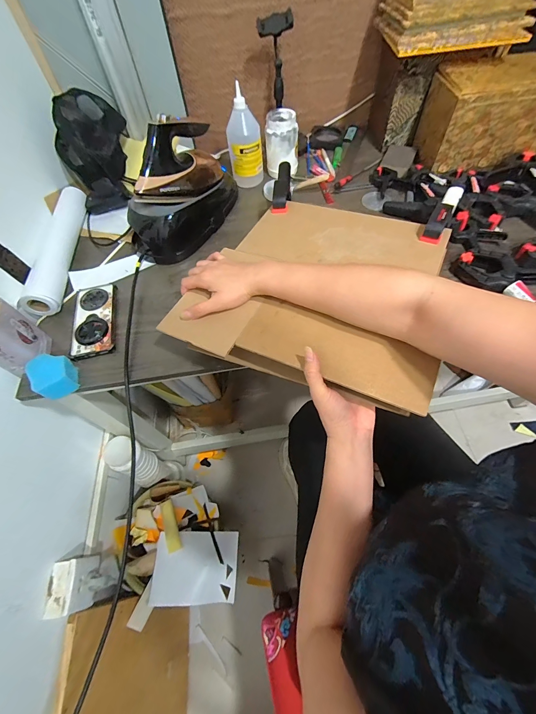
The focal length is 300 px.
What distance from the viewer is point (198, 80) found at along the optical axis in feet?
2.507

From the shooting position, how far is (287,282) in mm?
418

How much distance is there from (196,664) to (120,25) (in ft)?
5.245

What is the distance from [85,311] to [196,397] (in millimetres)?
457

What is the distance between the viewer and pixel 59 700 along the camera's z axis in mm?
498

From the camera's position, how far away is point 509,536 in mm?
192

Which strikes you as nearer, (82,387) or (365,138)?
(82,387)

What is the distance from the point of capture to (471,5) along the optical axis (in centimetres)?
57.6

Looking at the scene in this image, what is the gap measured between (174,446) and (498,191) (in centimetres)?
109.7

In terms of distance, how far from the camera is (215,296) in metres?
0.456

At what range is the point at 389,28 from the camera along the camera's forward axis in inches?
24.83

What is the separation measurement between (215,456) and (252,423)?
0.185 meters

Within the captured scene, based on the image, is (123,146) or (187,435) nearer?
(123,146)

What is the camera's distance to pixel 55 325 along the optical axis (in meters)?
0.586

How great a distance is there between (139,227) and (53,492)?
58.6 centimetres

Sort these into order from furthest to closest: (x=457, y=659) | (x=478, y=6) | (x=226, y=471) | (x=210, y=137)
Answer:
(x=226, y=471) → (x=210, y=137) → (x=478, y=6) → (x=457, y=659)

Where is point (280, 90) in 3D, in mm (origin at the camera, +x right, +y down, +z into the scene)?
(32, -658, 749)

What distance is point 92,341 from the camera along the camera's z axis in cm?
53.6

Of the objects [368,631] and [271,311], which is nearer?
[368,631]

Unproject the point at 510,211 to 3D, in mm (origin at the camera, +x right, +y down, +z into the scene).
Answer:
(504, -304, 631)

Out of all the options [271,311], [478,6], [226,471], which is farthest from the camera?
[226,471]

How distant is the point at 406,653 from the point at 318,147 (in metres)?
1.003

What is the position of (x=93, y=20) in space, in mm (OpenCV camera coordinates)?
(-363, -702, 631)
